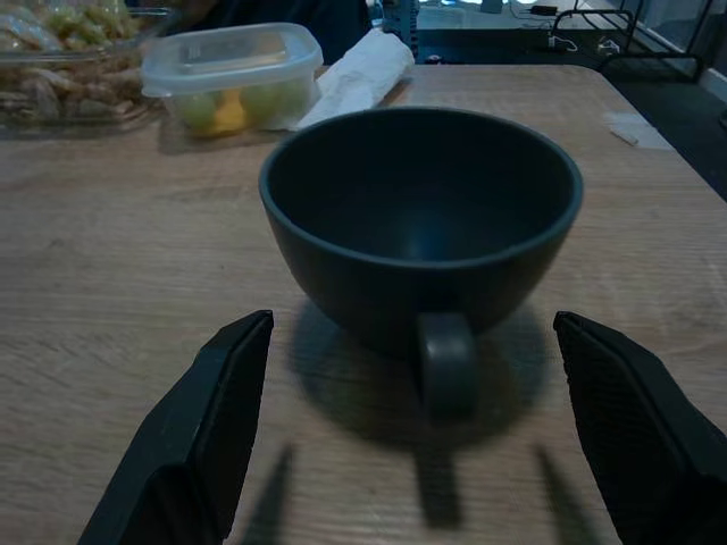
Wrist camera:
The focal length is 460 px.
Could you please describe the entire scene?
A dark cup with its handle facing the camera rests on a wood-patterned table, with a black gripper finger on either side. Behind it are a lidded plastic container, a crumpled white tissue and another clear container of food. Beyond the table, a dark floor and some black metal tubing are visible.

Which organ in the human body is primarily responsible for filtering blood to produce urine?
The kidney is primarily responsible for filtering blood to produce urine.

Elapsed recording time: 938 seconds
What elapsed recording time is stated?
The stated elapsed recording time is 938 seconds.

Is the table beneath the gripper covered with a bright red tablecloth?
No, the table has a bare, wood-patterned surface.

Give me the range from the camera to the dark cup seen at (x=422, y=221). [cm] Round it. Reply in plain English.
Roughly 19 cm from the viewpoint.

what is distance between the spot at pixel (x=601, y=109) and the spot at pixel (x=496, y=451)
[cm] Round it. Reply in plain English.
30 cm

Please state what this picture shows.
The picture shows a dark cup on a wood-patterned table between two black gripper fingers, with food containers in the background.

